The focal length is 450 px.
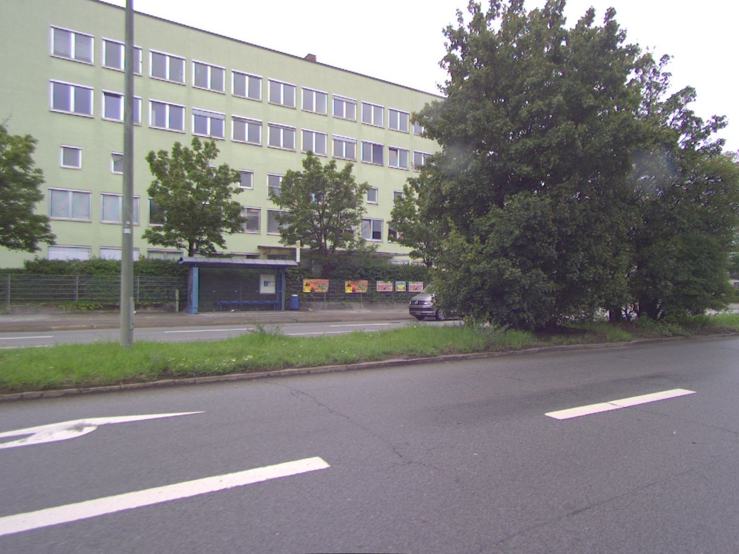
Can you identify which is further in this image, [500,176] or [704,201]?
[704,201]

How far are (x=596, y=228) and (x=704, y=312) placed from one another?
9029 mm

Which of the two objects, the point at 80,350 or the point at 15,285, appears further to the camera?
the point at 15,285

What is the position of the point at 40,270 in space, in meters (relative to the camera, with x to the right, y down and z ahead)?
(-14.64, -0.28, 19.82)

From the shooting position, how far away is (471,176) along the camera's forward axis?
10361 millimetres

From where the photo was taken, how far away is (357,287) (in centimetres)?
2797

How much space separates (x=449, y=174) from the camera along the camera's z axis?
1050 cm

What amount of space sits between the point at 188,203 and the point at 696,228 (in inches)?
779

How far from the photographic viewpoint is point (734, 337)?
13.2 m

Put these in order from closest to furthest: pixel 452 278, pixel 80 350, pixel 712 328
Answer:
1. pixel 80 350
2. pixel 452 278
3. pixel 712 328

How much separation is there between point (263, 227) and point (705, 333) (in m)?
28.3

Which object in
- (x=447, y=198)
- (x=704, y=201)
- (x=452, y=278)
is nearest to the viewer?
(x=452, y=278)

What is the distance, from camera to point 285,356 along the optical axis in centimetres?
715

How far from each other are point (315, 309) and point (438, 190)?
13660 millimetres

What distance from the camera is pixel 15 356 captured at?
5.84 m

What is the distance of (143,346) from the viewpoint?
669 centimetres

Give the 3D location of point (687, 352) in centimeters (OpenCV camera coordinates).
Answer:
(690, 159, 1011)

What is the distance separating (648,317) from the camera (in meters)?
13.7

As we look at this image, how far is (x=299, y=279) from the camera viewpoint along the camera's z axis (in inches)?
1030

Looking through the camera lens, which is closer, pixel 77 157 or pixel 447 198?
pixel 447 198

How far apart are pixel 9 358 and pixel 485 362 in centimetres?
723

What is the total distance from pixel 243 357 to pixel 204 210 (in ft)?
55.3

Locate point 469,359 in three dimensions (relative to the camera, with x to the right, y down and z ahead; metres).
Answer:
(1.85, 1.48, 8.52)
